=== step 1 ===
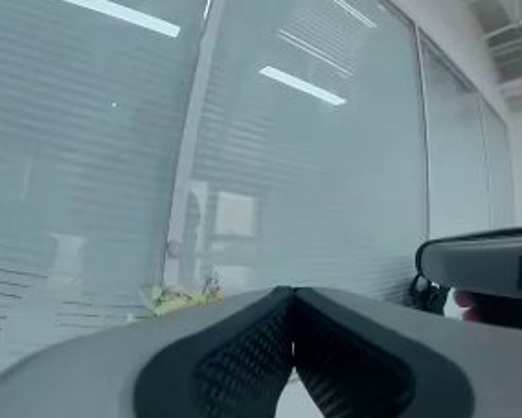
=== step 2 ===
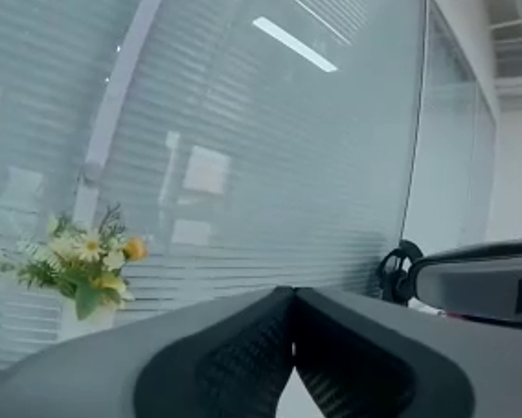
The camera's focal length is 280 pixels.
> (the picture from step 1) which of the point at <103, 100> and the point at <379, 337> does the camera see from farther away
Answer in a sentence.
The point at <103, 100>, it's more distant.
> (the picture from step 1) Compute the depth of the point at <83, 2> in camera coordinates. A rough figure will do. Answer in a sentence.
The camera is 0.45 meters from the point at <83, 2>.
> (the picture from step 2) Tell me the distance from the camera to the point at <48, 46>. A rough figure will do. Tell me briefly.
0.33 meters from the camera.
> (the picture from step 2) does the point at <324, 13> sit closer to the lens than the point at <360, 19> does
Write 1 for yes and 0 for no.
1
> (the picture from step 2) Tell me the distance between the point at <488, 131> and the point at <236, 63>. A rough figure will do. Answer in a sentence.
That's roughly 2.71 meters.
